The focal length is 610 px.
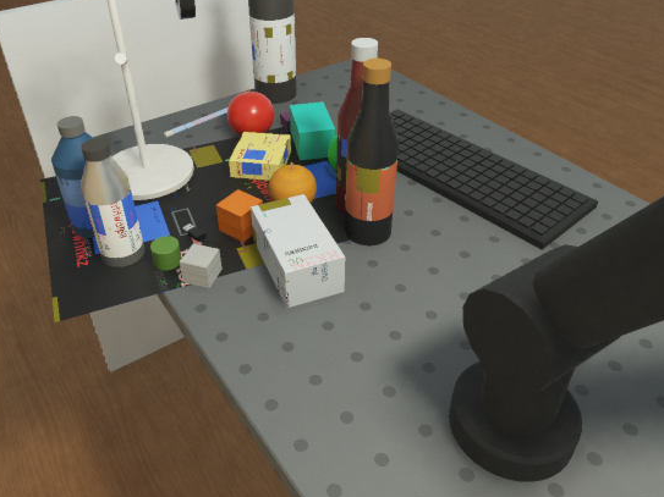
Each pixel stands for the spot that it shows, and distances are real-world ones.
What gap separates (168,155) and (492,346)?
60.7 cm

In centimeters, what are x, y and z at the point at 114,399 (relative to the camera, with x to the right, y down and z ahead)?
(-58.9, 40.7, 164.5)

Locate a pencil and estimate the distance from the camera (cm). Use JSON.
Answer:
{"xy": [195, 122], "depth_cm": 100.1}

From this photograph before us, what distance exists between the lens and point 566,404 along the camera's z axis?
56.3 cm

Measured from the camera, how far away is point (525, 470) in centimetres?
52.9

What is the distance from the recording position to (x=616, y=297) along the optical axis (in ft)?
1.258

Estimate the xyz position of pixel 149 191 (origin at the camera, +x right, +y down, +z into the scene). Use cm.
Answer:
(-25.6, -8.1, 84.0)

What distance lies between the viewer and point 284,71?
40.80 inches

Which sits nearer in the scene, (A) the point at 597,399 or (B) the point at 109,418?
(A) the point at 597,399

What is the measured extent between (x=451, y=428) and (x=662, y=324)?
281mm

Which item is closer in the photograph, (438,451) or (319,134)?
(438,451)

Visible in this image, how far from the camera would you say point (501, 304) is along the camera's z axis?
17.84 inches

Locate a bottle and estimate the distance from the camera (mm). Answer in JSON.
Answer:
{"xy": [110, 205], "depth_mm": 682}

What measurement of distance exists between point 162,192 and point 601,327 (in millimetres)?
614

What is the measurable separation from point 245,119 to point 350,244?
295 mm

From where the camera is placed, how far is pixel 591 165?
2542 millimetres

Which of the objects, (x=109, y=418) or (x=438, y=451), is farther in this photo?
(x=109, y=418)

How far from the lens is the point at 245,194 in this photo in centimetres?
78.7

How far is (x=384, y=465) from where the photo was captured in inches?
21.75

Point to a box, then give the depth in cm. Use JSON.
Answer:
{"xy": [297, 250], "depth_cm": 68.4}
